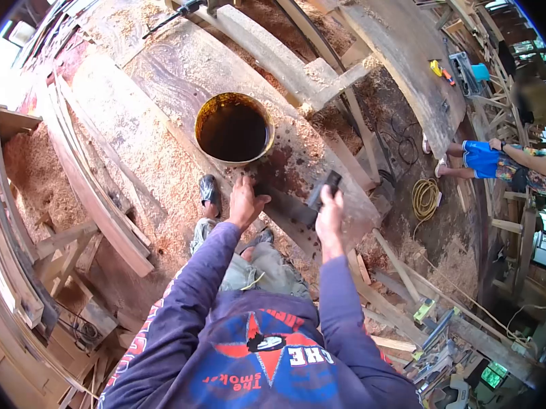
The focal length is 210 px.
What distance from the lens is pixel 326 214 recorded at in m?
0.47

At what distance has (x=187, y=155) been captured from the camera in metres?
1.22

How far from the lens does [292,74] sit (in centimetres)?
54.9

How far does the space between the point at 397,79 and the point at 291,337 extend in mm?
856

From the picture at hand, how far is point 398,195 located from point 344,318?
5.123 feet

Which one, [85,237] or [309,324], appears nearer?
[309,324]

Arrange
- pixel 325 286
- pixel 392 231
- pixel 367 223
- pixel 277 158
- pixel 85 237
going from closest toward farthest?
pixel 325 286
pixel 277 158
pixel 367 223
pixel 85 237
pixel 392 231

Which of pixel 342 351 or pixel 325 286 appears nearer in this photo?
pixel 342 351

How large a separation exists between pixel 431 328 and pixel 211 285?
0.98 m

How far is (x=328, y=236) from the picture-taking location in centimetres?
45.7

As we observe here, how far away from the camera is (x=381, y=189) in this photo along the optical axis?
1080 mm

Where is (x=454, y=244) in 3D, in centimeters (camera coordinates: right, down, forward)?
(229.0, 49.0, 186.2)

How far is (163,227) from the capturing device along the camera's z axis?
1245 millimetres

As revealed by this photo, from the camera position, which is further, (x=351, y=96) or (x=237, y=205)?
(x=351, y=96)

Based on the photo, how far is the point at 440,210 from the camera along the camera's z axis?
1740 mm

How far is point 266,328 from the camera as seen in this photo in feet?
1.22

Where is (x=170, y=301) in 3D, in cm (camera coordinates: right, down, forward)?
(-16.5, 15.7, 28.4)

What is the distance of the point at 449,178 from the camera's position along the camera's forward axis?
172.5cm

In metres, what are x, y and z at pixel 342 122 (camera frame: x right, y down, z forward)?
(0.493, -0.583, 1.358)

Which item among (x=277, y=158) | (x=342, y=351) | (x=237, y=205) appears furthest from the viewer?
(x=277, y=158)

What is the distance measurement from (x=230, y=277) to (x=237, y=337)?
257mm

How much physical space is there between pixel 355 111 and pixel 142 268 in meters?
1.56

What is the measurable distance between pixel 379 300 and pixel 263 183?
35.23 inches
